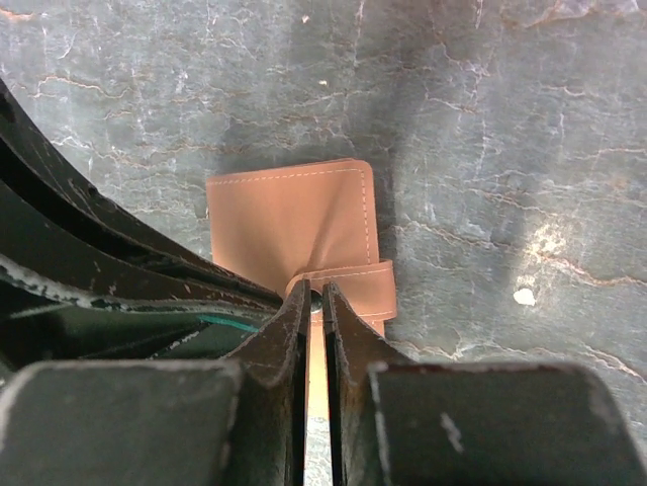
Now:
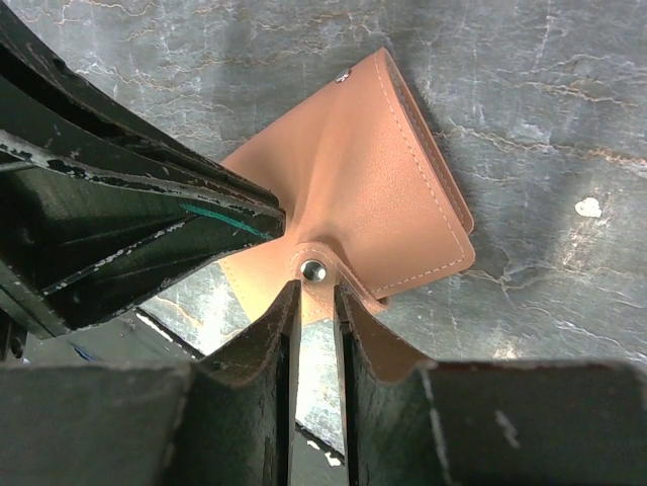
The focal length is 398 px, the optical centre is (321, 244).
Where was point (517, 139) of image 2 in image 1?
[463, 235]
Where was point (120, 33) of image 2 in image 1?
[97, 112]
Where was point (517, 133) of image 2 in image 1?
[463, 230]
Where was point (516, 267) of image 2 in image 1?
[466, 345]
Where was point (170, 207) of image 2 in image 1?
moved
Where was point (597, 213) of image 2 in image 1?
[532, 301]
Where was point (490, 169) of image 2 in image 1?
[442, 260]
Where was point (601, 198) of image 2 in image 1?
[534, 290]
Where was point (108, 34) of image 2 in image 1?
[85, 112]
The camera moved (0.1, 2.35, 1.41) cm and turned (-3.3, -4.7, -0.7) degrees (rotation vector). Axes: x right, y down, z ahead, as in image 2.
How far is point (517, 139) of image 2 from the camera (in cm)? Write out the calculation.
Same point in image 1: (463, 235)
Lens distortion: small
Without the rotation = (463, 235) rotated by (3.3, 4.7, 0.7) degrees = (502, 213)
Disparity in y = 213 − 139 = 74 px
Pixels from centre = 213 − 244 = -31 px
Depth = (focal length × move down − pixels from centre × move ahead) / disparity = (398 × 2.35 − (-31) × 1.41) / 74 = (935.3 − (-43.71)) / 74 = 979.01 / 74 = 13.2 cm
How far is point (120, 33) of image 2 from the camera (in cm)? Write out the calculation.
Same point in image 1: (97, 112)
Lens distortion: small
Without the rotation = (97, 112) rotated by (3.3, 4.7, 0.7) degrees = (136, 90)
Disparity in y = 90 − 33 = 57 px
Pixels from centre = 90 − 244 = -154 px
Depth = (focal length × move down − pixels from centre × move ahead) / disparity = (398 × 2.35 − (-154) × 1.41) / 57 = (935.3 − (-217.14)) / 57 = 1152.44 / 57 = 20.2 cm
